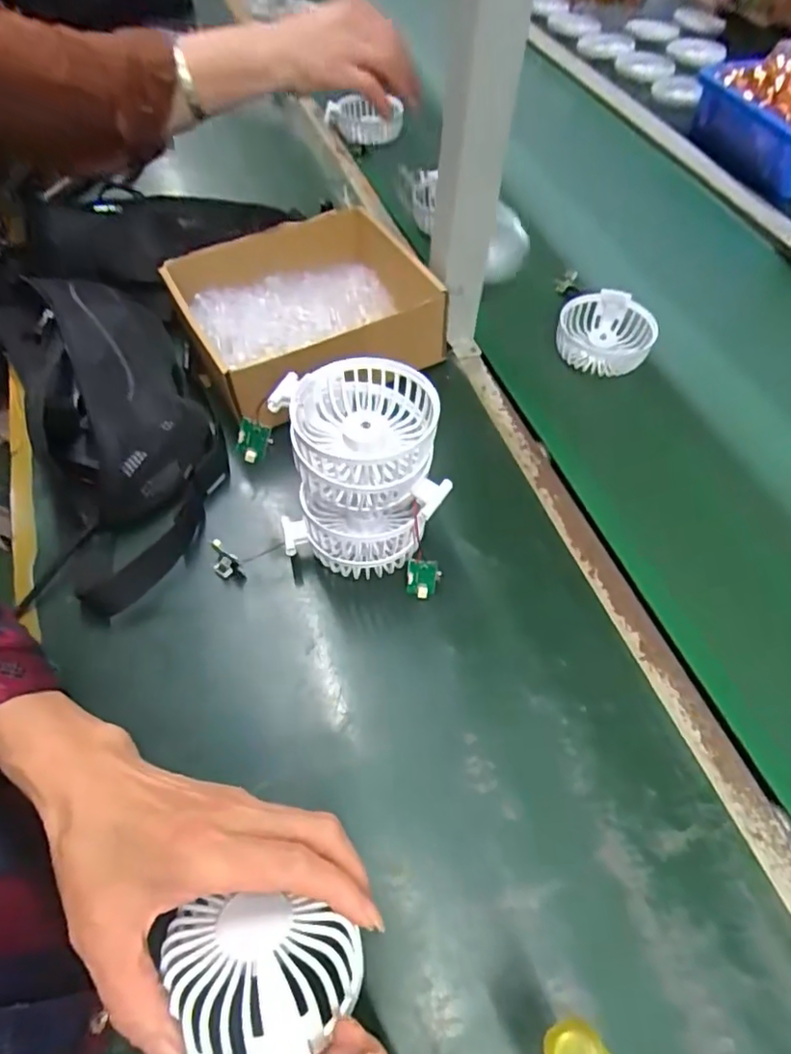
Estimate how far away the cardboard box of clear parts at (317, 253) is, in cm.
53.7
